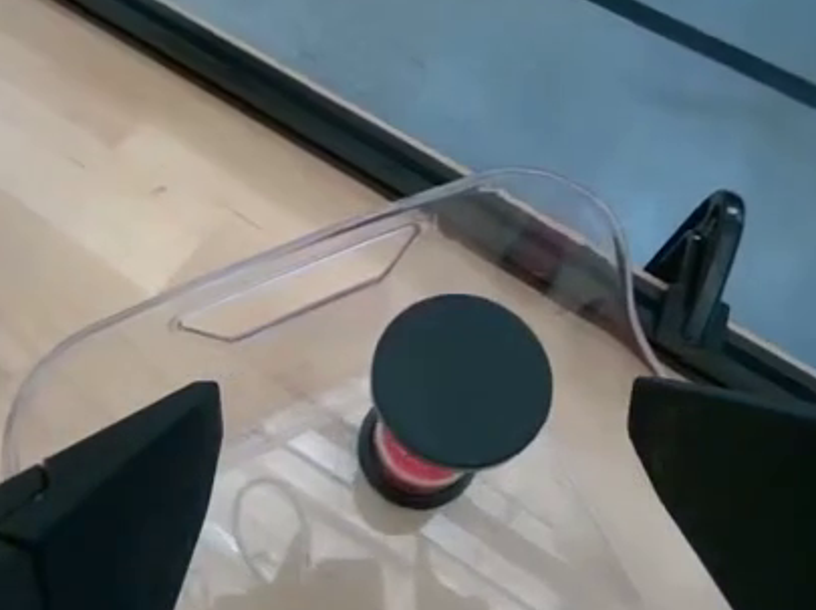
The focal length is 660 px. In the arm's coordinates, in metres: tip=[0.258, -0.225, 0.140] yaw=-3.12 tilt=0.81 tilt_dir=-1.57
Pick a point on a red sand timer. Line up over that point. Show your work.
Red sand timer: pixel (448, 407)
Spot straight below the gripper: (388, 527)
Error right in the image ≈ 0.009 m
Error up in the image ≈ 0.017 m
Image right, in the arm's axes = (cos(yaw), sin(yaw)) = (cos(-3.12), sin(-3.12)) = (-1.000, -0.022)
Image up, in the arm's axes = (-sin(yaw), cos(yaw)) = (0.022, -1.000)
Move = error right × image right + error up × image up = 0.009 × (-1.000, -0.022) + 0.017 × (0.022, -1.000) = (-0.009, -0.017) m
Target = tip + move = (0.258, -0.225) + (-0.009, -0.017) = (0.249, -0.242) m
Length of the move = √((-0.009)² + (-0.017)²) = 0.019 m
Lined up to begin with (within 0.02 m)? 0.019 < 0.02, so yes
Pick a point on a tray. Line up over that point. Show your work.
Tray: pixel (133, 343)
Spot straight below the gripper: (388, 527)
Error right in the image ≈ -0.105 m
Error up in the image ≈ 0.071 m
Image right, in the arm's axes = (cos(yaw), sin(yaw)) = (cos(-3.12), sin(-3.12)) = (-1.000, -0.022)
Image up, in the arm's axes = (-sin(yaw), cos(yaw)) = (0.022, -1.000)
Move = error right × image right + error up × image up = -0.105 × (-1.000, -0.022) + 0.071 × (0.022, -1.000) = (0.107, -0.069) m
Target = tip + move = (0.258, -0.225) + (0.107, -0.069) = (0.365, -0.294) m
Length of the move = √(0.107² + (-0.069)²) = 0.127 m
Lined up to begin with (within 0.02 m)? 0.127 ≥ 0.02, so no
